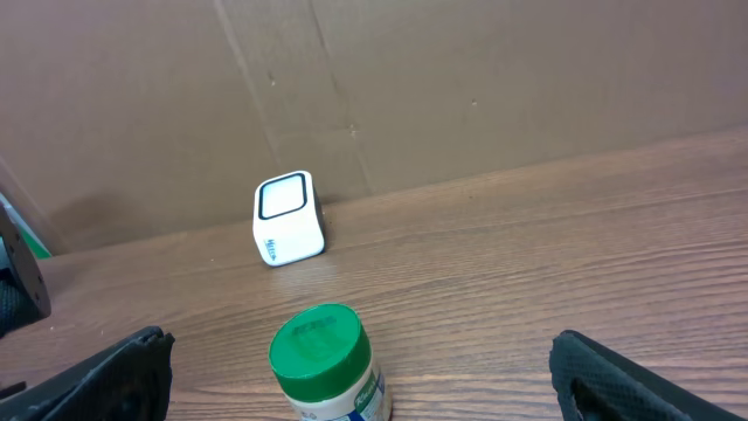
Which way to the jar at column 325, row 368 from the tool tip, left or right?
Left
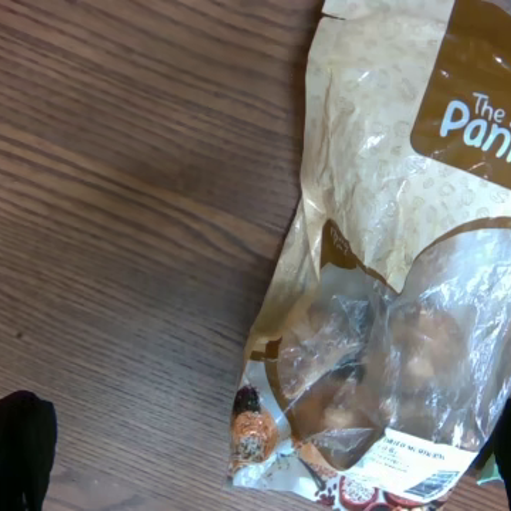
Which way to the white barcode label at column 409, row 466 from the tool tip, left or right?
Right
